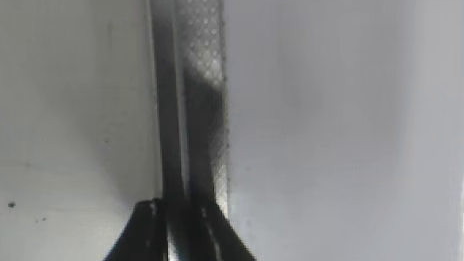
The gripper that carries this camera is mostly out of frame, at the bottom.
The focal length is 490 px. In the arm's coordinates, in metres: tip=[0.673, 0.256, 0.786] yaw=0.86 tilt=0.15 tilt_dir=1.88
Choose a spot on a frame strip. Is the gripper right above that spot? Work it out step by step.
Frame strip: pixel (195, 35)
Spot straight below the gripper: (170, 249)
Error right in the picture ≈ 0.004 m
Error up in the picture ≈ 0.054 m
Picture right, in the arm's axes = (cos(yaw), sin(yaw)) = (cos(0.86), sin(0.86)) = (0.652, 0.758)
Picture up, in the arm's axes = (-sin(yaw), cos(yaw)) = (-0.758, 0.652)
Move = error right × picture right + error up × picture up = 0.004 × (0.652, 0.758) + 0.054 × (-0.758, 0.652) = (-0.038, 0.038) m
Goal = tip + move = (0.673, 0.256) + (-0.038, 0.038) = (0.635, 0.294) m
Distance to move = √((-0.038)² + 0.038²) = 0.054 m
Lined up (within 0.02 m)? 0.054 ≥ 0.02, so no
